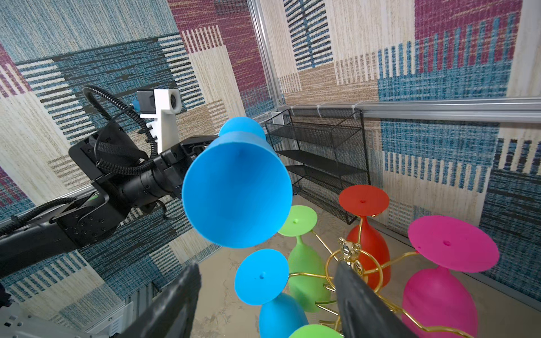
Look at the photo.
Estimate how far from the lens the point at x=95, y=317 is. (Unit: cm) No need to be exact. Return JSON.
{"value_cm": 65}
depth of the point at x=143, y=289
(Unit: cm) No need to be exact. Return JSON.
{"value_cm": 70}
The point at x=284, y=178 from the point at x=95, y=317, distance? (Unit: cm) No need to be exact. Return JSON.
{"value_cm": 91}
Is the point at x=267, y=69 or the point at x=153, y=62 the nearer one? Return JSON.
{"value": "point at x=153, y=62"}
